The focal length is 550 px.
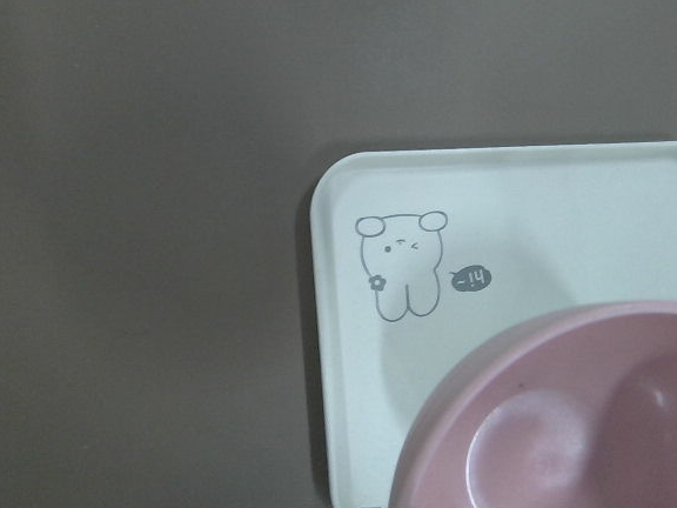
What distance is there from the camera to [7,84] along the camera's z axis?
26.3cm

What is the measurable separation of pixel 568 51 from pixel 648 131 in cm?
8.6

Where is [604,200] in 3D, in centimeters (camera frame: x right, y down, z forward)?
(18.4, -3.7, 37.3)

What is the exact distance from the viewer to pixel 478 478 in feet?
0.700

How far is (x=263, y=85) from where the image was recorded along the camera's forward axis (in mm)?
301

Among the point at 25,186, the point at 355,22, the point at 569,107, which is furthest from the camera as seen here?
the point at 569,107

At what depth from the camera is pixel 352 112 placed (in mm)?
317

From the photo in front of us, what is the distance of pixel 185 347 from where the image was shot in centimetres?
28.9

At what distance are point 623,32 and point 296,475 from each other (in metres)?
0.366

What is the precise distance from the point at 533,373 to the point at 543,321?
0.023m

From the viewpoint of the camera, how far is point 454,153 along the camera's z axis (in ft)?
1.087

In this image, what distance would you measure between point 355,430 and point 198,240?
0.140 meters

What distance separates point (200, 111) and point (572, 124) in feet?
0.801

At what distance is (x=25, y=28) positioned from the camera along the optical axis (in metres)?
0.265

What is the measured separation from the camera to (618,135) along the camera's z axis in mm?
378

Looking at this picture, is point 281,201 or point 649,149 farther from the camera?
point 649,149

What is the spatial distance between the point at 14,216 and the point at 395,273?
0.200 m

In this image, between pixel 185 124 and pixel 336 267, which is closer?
pixel 185 124

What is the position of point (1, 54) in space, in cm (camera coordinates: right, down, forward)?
(-16.1, -9.5, 26.2)

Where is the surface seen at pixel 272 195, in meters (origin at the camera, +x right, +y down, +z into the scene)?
(-0.037, -0.032, 0.303)

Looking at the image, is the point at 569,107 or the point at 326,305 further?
the point at 569,107

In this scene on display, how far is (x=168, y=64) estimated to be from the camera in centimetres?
28.6

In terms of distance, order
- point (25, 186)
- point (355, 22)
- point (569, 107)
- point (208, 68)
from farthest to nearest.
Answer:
1. point (569, 107)
2. point (355, 22)
3. point (208, 68)
4. point (25, 186)
